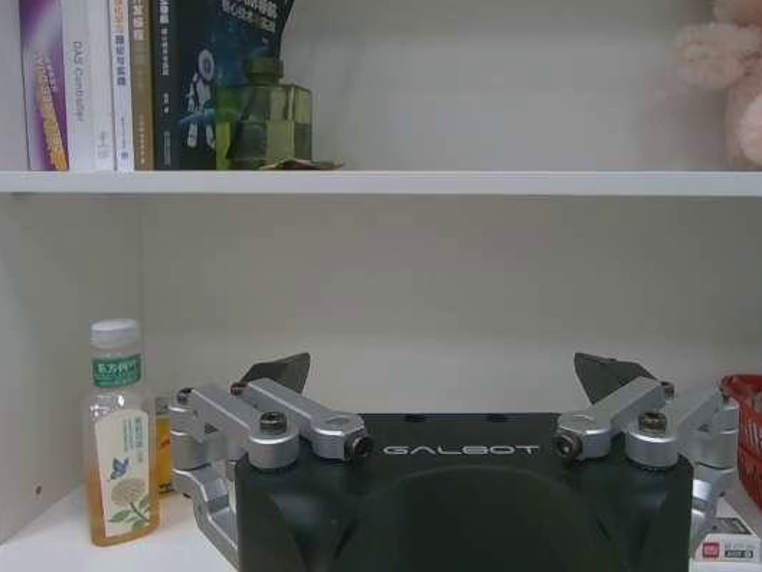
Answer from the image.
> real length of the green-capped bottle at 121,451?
Somewhere around 0.209 m.
